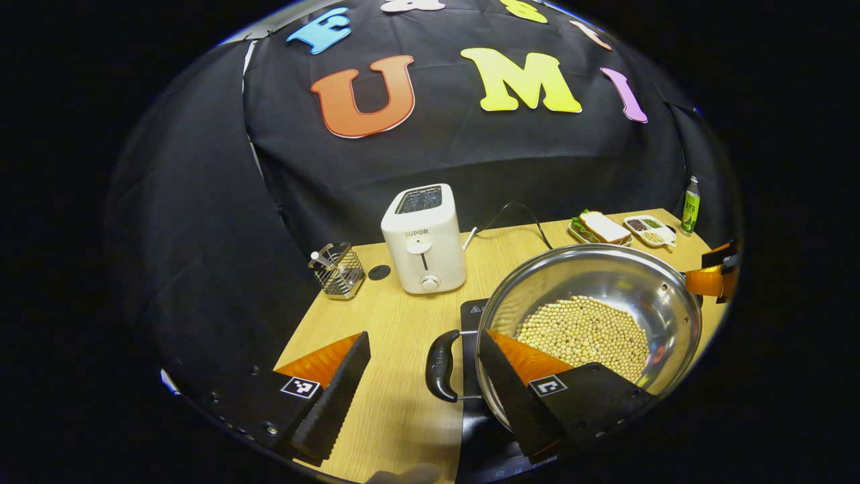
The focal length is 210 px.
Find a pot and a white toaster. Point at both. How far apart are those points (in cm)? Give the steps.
Pot: pixel (610, 273), depth ≈ 20.7 cm
White toaster: pixel (419, 220), depth ≈ 29.8 cm
Offset across the image ≈ 26.7 cm
Depth offset = 29.8 - 20.7 = 9.1 cm
Total distance = sqrt(offset across the image^2 + depth offset^2) = sqrt(26.7^2 + 9.1^2) = 28.2 cm
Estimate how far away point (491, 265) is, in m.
0.414
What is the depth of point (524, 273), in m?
0.217
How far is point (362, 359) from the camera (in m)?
0.121
